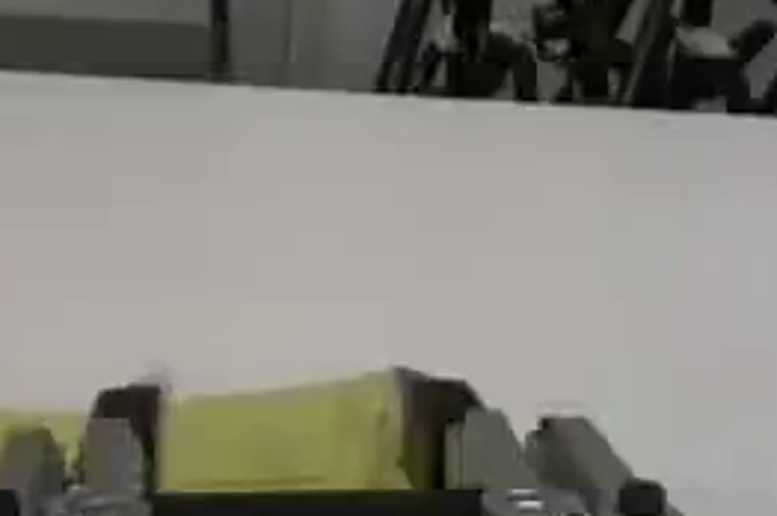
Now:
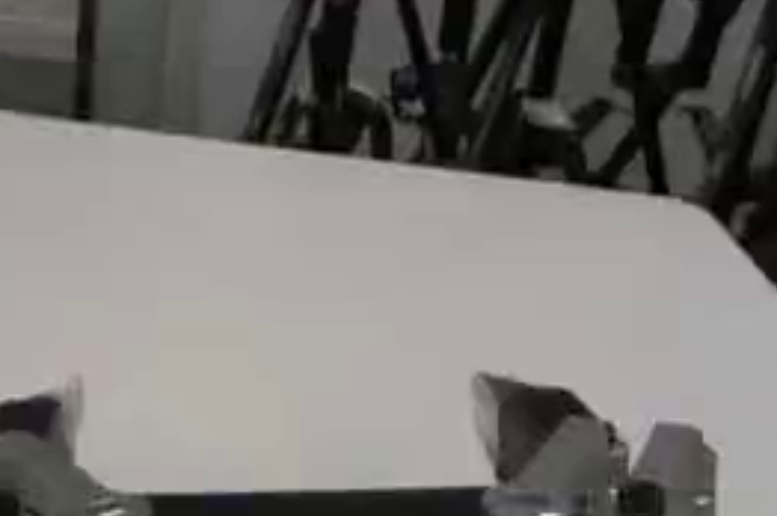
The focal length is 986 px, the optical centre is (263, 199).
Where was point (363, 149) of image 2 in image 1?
[507, 93]
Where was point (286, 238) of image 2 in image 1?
[474, 197]
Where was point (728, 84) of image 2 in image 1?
out of view
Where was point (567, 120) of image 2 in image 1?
[728, 47]
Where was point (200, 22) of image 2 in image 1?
out of view
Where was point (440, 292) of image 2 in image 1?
[652, 246]
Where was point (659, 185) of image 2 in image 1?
out of view
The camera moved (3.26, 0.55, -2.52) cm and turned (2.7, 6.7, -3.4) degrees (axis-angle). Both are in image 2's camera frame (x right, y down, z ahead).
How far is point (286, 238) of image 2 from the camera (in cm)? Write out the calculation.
Same point in image 1: (474, 197)
Lens distortion: small
Without the rotation = (474, 197) rotated by (-2.7, -6.7, 3.4) degrees = (354, 252)
Shift in x = 354 - 286 = 68 px
Pixels from centre = 354 - 263 = 91 px
Depth = (focal length * move right - pixels from centre * move ahead) / shift = (986 * 3.26 - 91 * (-2.52)) / 68 = (3214.36 - (-229.32)) / 68 = 3443.68 / 68 = 50.6 cm
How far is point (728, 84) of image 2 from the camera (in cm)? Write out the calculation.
Same point in image 1: out of view, so can't triangulate
Depth by eye ≈ 149.2 cm
